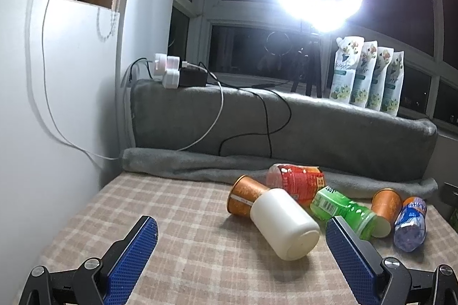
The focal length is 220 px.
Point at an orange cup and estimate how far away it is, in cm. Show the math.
Location: (246, 189)
Edge pixels: (232, 213), (255, 180)
Span in the image = √((255 - 232)² + (213 - 180)²) = 40 px
Physical span ≈ 6.5 cm
Depth = focal length × physical span / span in the image = 220 × 6.5 / 40 = 35.8 cm
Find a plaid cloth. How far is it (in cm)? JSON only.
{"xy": [213, 298], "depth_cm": 21.5}
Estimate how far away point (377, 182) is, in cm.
44.4
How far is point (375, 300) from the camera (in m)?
0.054
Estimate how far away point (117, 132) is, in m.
0.505
